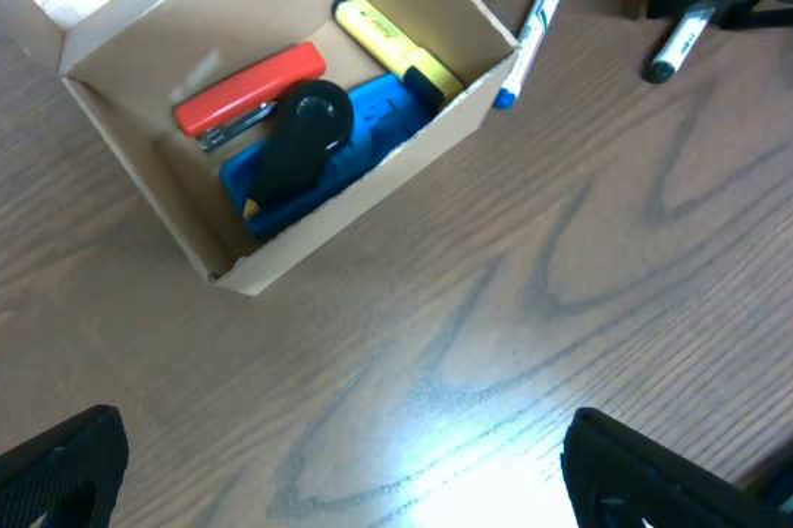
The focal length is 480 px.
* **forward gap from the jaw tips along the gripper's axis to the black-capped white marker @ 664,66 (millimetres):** 270
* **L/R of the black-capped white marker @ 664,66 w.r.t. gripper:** right
